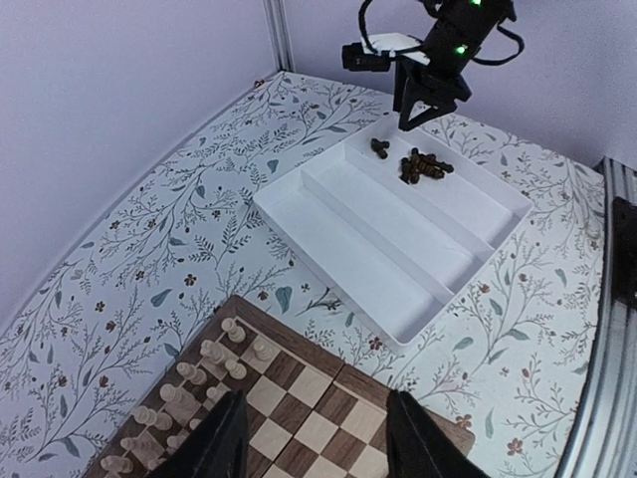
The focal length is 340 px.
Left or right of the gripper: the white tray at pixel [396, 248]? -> right
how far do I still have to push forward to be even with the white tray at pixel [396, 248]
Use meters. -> 0.266 metres
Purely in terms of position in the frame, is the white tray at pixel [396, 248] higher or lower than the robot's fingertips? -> higher
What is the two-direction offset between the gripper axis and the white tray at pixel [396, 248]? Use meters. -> 0.088 metres to the right, then 0.086 metres down
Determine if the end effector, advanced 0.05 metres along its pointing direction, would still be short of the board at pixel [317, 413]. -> yes
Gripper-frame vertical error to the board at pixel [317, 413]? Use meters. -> 0.175 metres down
